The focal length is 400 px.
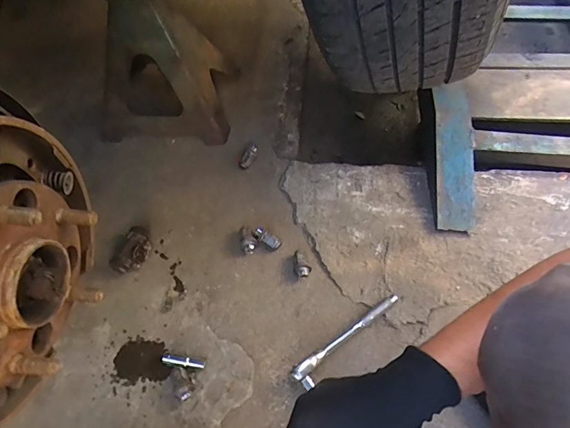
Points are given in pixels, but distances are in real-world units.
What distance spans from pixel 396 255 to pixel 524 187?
261 millimetres

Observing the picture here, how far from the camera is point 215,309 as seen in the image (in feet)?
2.053

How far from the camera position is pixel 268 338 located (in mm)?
598

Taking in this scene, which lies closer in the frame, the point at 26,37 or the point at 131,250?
the point at 131,250

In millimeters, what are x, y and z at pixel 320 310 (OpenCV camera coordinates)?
(55, 151, 620)

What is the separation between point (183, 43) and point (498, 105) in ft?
1.896

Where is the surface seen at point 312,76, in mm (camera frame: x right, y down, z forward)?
(64, -323, 938)

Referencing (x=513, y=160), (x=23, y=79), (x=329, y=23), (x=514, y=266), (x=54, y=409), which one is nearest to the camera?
(x=329, y=23)

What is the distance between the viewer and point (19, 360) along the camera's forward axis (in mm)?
273

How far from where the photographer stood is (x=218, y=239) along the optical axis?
2.267 feet

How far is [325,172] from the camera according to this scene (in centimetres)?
75.0

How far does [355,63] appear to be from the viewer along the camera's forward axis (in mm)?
489

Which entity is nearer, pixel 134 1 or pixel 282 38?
pixel 134 1

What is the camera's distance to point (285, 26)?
99.6 cm

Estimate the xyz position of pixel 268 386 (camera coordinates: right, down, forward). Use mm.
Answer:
(-23, 244, 563)

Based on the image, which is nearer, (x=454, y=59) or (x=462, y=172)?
(x=454, y=59)

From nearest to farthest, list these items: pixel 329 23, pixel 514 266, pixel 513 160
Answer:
pixel 329 23 < pixel 514 266 < pixel 513 160

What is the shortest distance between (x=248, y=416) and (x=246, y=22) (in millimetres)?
933

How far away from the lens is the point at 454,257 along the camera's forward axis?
2.094ft

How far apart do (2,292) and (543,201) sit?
29.47 inches

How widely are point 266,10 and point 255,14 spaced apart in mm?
32

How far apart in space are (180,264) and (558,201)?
643mm

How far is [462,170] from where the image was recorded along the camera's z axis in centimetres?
67.2
